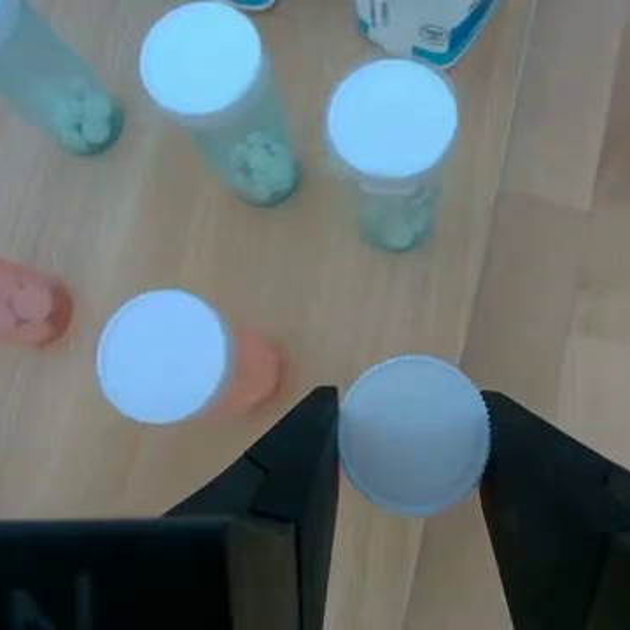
**If this image loads line by line from the bottom up, which of the bottle at (205, 60) or the smooth white cap at (167, 347) appears on screen first?**
the smooth white cap

**A scanner reads this picture one horizontal line at a time, beginning with the bottom line. Which of the smooth white cap at (167, 347) or the bottle at (205, 60) does it reach first?**
the smooth white cap

**To slide the smooth white cap at (167, 347) toward the centre of the photo, which side of it should you push on, right or left?**
left

